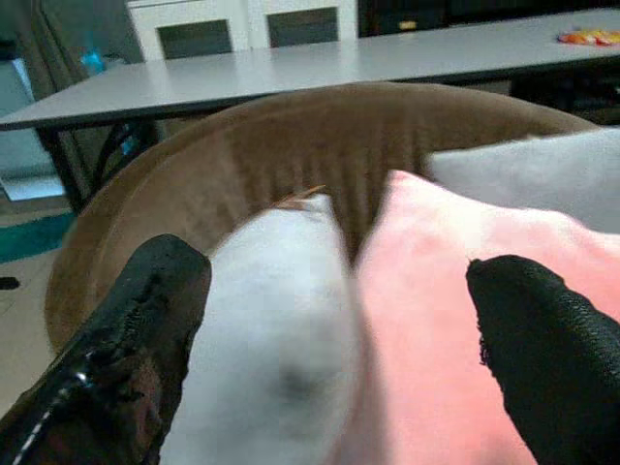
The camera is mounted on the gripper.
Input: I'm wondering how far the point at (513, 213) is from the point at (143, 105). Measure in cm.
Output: 78.8 cm
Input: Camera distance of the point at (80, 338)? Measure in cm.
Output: 6.2 cm
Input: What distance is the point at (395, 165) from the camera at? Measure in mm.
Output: 661 mm
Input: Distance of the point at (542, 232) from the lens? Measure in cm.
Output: 32.7 cm
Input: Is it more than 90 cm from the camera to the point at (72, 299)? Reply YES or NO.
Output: NO
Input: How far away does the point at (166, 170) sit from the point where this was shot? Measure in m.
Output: 0.608 m
